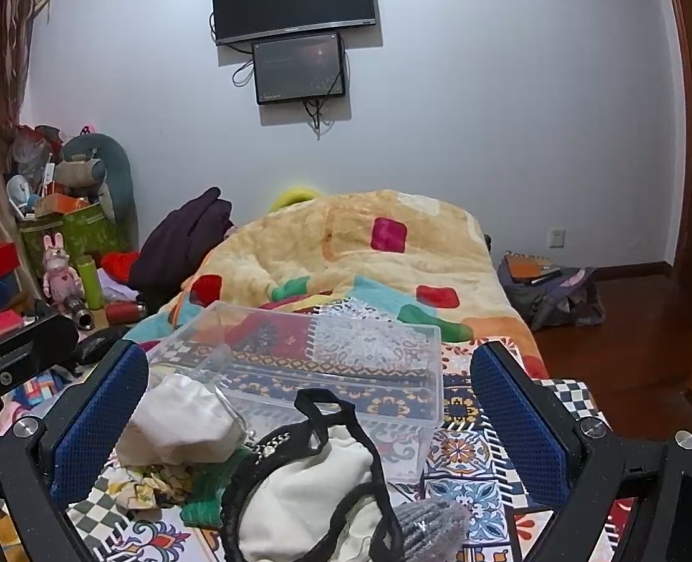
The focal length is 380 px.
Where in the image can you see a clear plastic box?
[318,362]

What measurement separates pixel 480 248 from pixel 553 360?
69.0 centimetres

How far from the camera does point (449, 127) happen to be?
1580 millimetres

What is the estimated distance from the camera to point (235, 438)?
0.246 m

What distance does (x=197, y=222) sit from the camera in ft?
3.530

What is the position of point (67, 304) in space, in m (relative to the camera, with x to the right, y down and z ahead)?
(-0.890, 0.102, 1.008)

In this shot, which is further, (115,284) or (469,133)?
(469,133)

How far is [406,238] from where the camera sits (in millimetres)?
931

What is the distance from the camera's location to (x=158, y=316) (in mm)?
809

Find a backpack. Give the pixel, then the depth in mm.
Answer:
(549, 288), 1416 mm

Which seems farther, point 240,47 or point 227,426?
point 240,47

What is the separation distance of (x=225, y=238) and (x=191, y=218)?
12.6cm

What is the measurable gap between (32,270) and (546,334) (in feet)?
7.956

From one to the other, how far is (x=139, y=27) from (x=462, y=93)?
1636mm

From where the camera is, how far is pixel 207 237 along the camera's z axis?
1043 mm

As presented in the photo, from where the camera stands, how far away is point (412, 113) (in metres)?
1.568

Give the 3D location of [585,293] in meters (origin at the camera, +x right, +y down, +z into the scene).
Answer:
(1.025, 0.078, 1.423)

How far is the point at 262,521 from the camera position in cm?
17.3

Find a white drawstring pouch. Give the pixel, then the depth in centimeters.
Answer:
[181,425], 23.0 centimeters

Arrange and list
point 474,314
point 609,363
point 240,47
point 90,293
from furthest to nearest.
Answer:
point 240,47 → point 609,363 → point 90,293 → point 474,314
